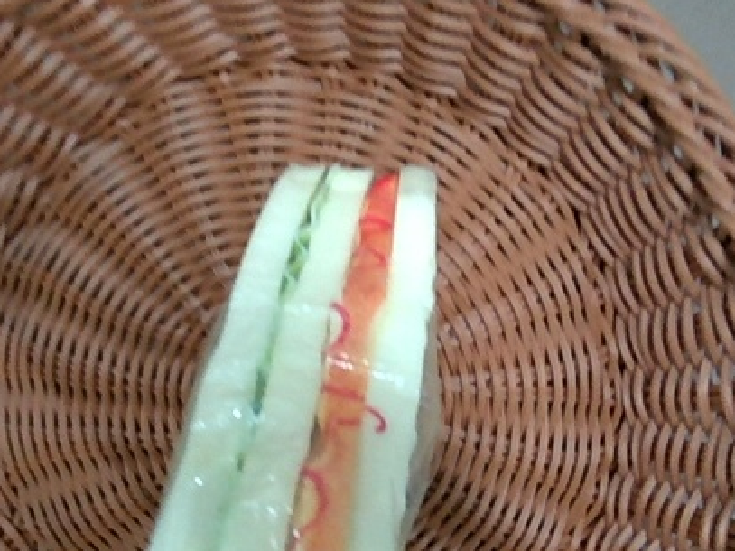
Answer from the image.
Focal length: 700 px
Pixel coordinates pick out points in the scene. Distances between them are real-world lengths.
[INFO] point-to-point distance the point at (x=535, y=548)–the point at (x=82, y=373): 17 cm
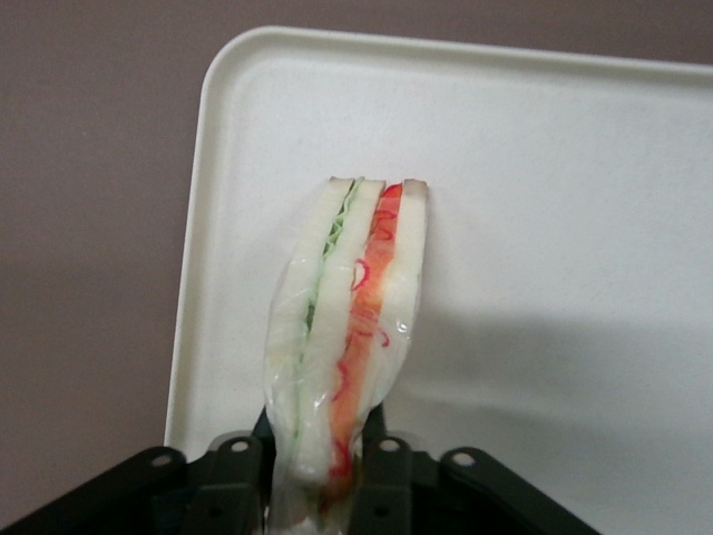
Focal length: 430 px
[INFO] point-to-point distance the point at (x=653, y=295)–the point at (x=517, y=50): 13 cm
